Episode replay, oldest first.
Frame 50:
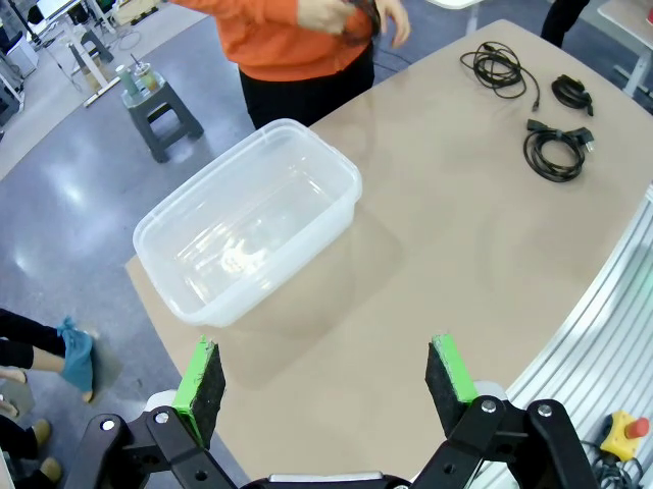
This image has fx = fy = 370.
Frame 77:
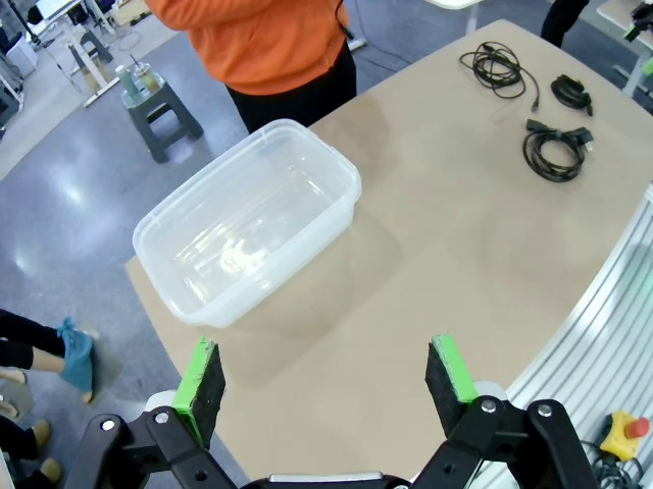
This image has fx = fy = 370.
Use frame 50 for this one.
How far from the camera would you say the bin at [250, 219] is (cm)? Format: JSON {"estimate_cm": 63.8}
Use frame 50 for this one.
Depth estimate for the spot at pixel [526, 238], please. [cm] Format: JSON {"estimate_cm": 56.0}
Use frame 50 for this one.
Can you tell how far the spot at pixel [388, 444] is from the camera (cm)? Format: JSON {"estimate_cm": 45.7}
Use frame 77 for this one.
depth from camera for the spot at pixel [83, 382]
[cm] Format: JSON {"estimate_cm": 137.9}
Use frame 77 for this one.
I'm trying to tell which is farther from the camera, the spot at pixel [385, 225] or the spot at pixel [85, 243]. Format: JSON {"estimate": "spot at pixel [85, 243]"}
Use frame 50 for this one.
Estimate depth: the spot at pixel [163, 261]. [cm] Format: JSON {"estimate_cm": 56.6}
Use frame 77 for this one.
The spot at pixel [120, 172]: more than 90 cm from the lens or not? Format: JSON {"estimate": true}
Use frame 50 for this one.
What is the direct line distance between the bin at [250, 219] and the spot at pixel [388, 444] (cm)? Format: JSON {"estimate_cm": 42.9}
